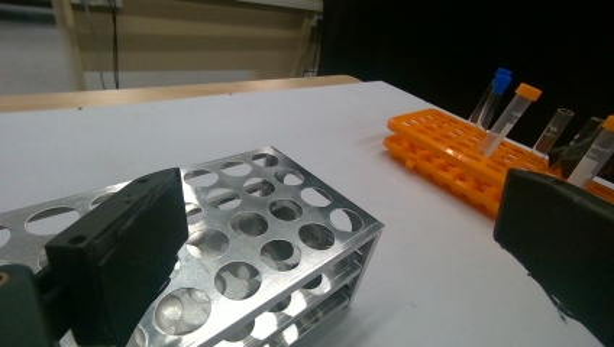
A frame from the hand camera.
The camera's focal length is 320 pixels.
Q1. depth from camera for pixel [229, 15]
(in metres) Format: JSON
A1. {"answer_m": 1.585}

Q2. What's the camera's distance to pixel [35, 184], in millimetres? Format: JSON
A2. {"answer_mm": 252}

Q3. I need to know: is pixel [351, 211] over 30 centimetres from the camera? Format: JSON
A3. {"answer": false}

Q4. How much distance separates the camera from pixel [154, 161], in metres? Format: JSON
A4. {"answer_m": 0.311}

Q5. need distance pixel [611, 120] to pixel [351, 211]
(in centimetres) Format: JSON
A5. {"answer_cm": 26.6}

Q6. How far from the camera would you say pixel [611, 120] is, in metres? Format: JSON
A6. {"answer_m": 0.272}

